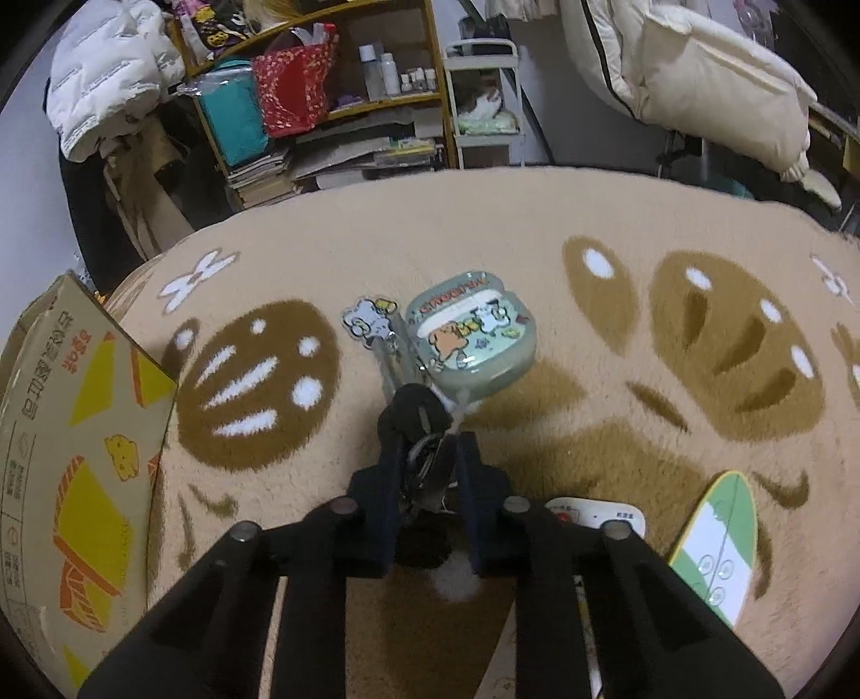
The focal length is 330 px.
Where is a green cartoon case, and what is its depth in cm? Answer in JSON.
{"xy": [473, 339], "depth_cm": 14.1}
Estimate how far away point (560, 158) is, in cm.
105.4
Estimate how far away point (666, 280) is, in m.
0.172
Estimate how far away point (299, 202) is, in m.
0.322
